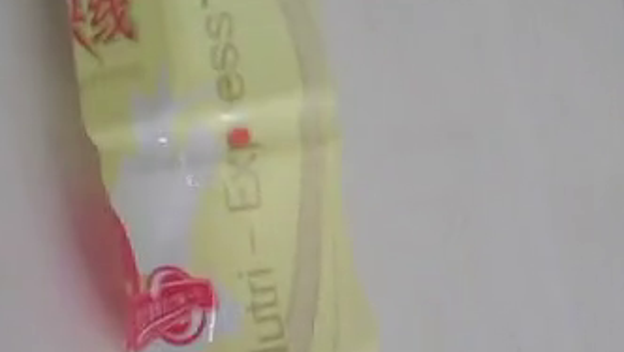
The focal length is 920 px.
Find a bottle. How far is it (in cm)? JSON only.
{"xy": [203, 132], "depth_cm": 20.6}
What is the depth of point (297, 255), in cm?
21.2
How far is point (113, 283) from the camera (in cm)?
26.2
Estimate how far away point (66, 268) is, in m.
0.257
